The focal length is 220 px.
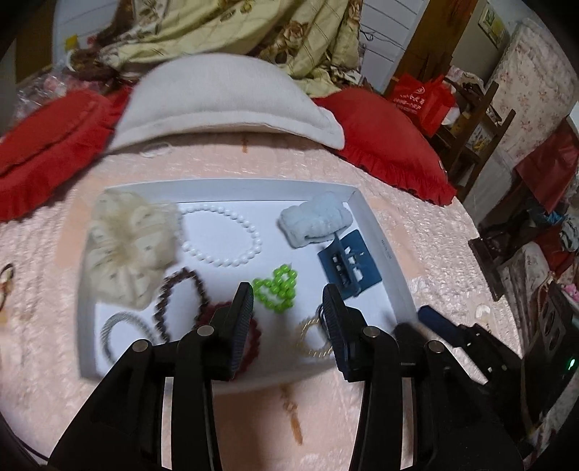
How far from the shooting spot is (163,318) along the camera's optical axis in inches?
6.62

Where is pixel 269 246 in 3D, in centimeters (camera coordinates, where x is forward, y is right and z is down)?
(24.5, -1.9, 1.0)

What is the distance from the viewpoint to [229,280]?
21.1cm

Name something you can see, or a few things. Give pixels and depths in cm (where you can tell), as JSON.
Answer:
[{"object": "shallow white tray", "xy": [376, 232], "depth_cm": 27.5}, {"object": "green bead bracelet", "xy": [277, 288]}]

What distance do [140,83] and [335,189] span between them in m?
0.39

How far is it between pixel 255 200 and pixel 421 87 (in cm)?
116.9

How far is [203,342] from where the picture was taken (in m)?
0.07

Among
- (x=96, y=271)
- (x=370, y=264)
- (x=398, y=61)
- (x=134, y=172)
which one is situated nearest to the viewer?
(x=96, y=271)

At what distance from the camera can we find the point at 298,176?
1.082 ft

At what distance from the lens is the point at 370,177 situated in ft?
1.27

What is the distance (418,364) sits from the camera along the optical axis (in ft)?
0.20

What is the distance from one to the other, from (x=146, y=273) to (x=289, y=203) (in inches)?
7.60

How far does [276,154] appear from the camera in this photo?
1.141 ft

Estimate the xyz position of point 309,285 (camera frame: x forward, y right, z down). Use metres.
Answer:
(0.231, 0.024, 0.051)

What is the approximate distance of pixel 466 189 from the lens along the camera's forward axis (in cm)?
101.4

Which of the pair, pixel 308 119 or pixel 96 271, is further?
pixel 308 119

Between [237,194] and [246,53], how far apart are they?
2.233 feet

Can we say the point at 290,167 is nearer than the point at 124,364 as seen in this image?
No
